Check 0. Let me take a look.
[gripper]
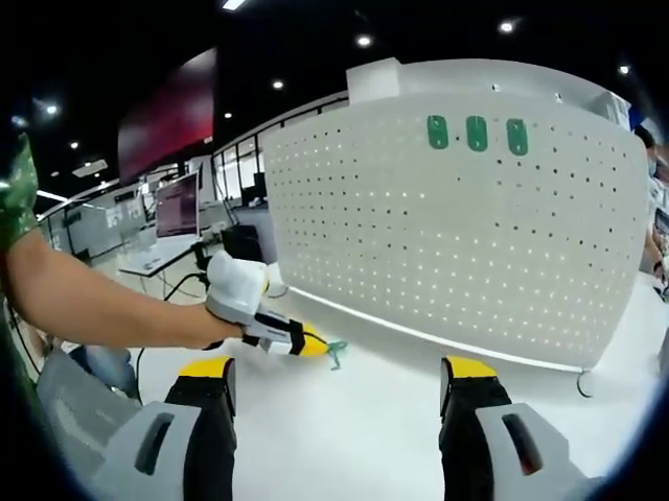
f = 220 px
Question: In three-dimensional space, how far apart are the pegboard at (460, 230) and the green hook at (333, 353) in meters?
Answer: 0.261

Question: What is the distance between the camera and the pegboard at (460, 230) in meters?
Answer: 0.252

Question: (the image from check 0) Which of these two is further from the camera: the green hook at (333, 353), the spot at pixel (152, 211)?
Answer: spot at pixel (152, 211)

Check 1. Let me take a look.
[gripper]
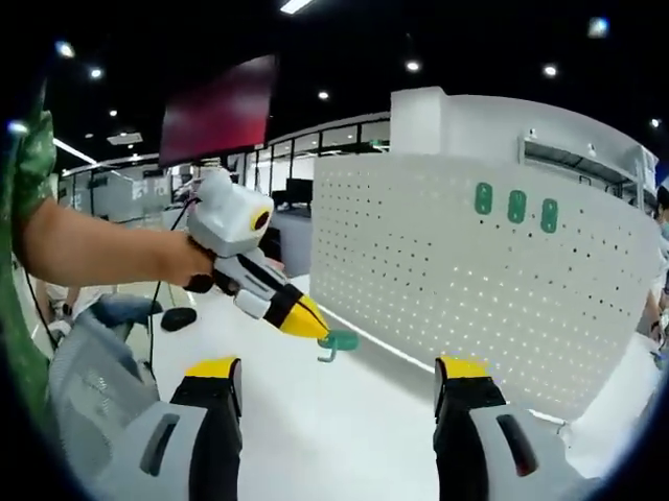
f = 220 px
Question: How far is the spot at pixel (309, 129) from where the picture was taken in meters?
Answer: 4.580

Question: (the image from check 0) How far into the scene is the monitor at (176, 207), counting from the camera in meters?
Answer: 0.665

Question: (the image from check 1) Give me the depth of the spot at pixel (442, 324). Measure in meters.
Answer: 0.332

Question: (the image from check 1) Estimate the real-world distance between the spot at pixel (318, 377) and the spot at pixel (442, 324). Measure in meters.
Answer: 0.230

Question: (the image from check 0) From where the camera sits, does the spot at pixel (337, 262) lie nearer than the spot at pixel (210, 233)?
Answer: Yes

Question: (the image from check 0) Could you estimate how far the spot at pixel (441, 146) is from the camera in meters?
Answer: 0.228

